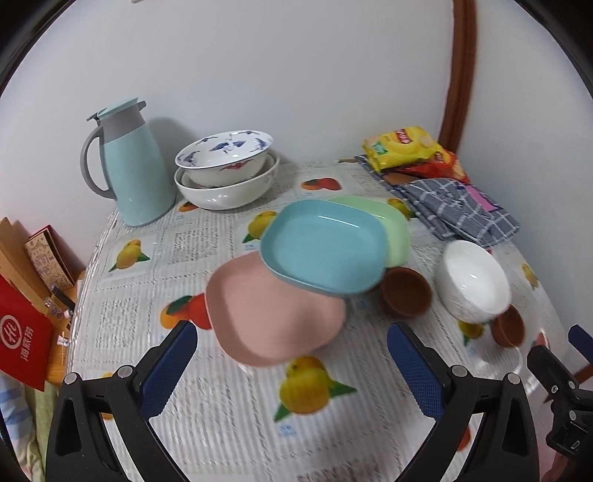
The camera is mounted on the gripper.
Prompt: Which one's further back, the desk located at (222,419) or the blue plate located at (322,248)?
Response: The blue plate.

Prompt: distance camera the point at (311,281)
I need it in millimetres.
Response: 244 mm.

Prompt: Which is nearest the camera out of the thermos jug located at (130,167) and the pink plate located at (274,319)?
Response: The pink plate.

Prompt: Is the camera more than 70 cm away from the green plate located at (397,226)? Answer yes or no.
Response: No.

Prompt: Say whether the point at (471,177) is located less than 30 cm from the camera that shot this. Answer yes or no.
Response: No.

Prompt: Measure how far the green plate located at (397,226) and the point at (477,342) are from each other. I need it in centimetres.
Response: 21.9 cm.

